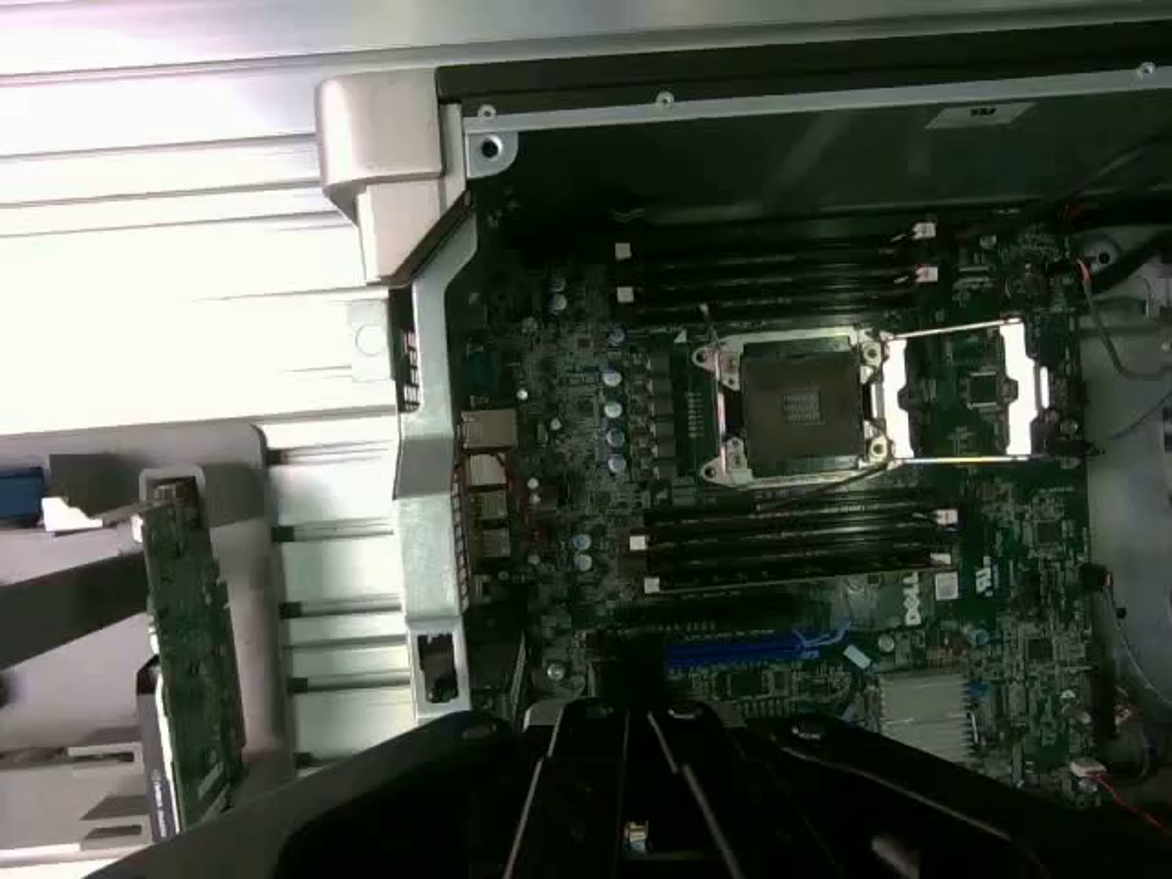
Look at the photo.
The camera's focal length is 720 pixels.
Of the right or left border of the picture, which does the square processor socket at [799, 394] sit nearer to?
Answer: right
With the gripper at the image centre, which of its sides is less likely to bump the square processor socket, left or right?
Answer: left
